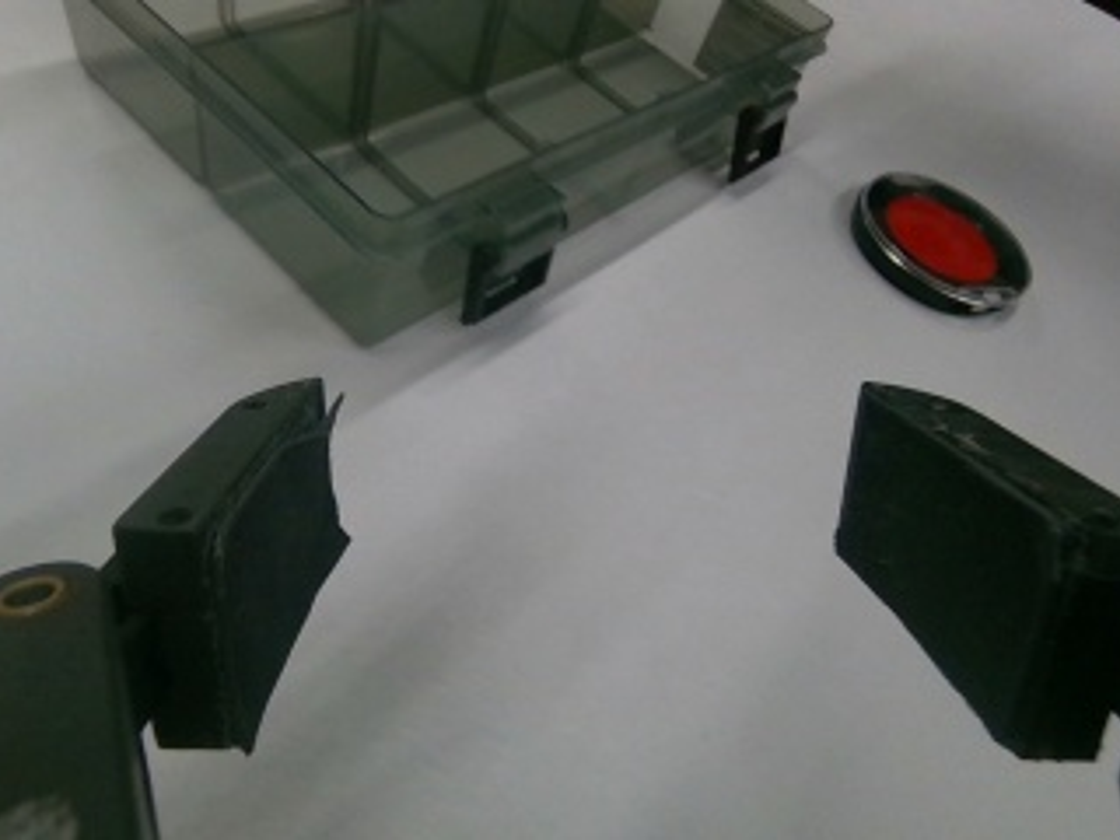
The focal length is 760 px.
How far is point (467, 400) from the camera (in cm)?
18.0
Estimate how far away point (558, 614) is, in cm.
15.5
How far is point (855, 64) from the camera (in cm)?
33.0
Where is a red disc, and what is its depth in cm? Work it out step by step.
Pixel: (939, 239)
Edge pixels: (888, 214), (997, 268)
Span in the image = √((997 − 888)² + (268 − 214)²) = 122 px
Physical span ≈ 4.0 cm
Distance = focal length × physical span / span in the image = 760 × 4.0 / 122 = 24.9 cm
